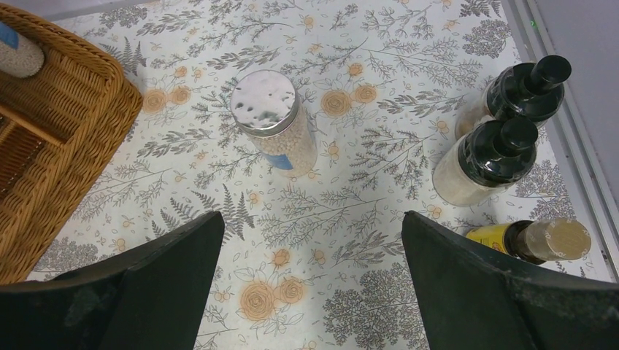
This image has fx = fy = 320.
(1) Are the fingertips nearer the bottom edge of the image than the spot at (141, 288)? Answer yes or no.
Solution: No.
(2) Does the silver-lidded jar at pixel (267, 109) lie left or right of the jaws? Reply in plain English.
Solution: Left!
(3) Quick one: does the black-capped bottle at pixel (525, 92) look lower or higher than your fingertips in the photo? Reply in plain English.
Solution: In the photo, the black-capped bottle at pixel (525, 92) appears higher than the fingertips.
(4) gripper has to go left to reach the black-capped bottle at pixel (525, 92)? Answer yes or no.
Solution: no
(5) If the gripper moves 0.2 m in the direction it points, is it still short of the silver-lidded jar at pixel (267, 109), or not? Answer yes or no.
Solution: no
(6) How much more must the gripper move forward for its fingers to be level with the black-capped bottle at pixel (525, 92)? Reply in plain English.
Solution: 0.152 m forward.
